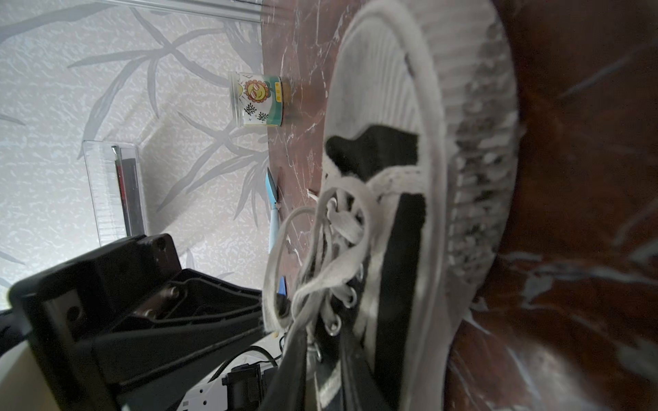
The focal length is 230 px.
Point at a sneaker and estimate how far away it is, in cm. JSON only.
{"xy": [412, 210], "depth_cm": 6.9}
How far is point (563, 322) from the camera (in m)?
0.07
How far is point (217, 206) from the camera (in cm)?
68.2
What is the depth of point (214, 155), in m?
0.65
